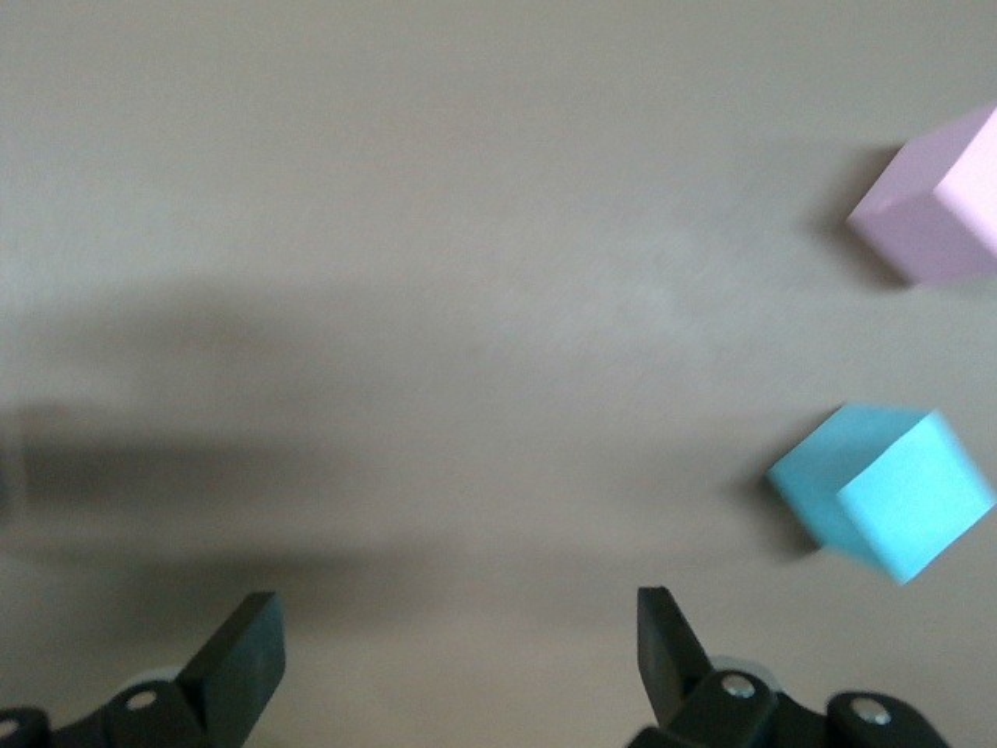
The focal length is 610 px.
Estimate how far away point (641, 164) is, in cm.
33.0
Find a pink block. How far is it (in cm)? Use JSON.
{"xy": [926, 214], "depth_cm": 29.9}
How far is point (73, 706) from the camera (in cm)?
29.1
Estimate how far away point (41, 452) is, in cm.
28.8
